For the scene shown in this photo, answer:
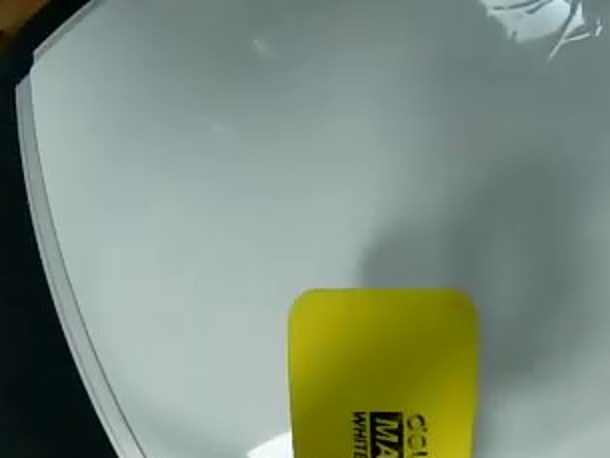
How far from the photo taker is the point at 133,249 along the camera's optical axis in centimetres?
20.3

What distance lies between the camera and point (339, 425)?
0.092m

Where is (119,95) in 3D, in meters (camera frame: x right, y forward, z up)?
(-0.114, 0.229, 0.082)

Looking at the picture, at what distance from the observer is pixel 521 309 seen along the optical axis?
154 millimetres

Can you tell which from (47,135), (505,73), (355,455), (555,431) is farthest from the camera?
(47,135)

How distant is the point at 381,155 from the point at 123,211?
13.4 cm

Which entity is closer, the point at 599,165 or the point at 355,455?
the point at 355,455

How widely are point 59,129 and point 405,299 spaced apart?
0.251 m

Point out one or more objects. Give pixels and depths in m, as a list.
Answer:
- eraser (381, 443): 0.088 m

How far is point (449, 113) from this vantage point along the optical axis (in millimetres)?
178

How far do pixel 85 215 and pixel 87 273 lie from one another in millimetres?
33

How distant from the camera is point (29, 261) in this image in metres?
0.226

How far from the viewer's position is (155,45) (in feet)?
0.755

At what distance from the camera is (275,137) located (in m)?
0.195

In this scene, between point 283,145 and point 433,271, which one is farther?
point 283,145

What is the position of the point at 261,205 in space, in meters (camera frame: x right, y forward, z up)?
(-0.020, 0.190, 0.011)

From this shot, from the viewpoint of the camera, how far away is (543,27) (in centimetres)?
17.6

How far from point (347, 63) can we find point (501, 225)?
0.106 meters
